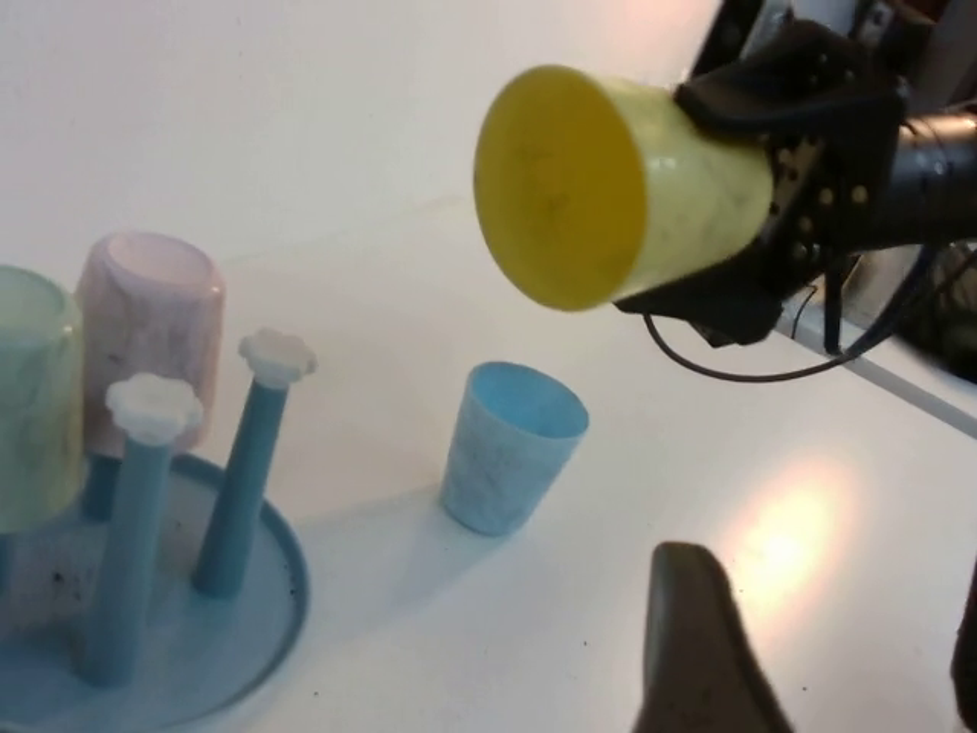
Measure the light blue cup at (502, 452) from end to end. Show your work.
True span ≈ 11.1 cm
Edge pixels: (466, 526), (541, 375)
Apparent span = √((541 − 466)² + (526 − 375)²) = 169 px
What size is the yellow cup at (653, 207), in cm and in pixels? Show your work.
True span ≈ 10.1 cm
Edge pixels: (475, 169), (757, 230)
Apparent span = √((757 − 475)² + (230 − 169)²) = 289 px
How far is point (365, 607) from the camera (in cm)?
50.6
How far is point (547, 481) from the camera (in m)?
0.573
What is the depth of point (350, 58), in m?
0.795
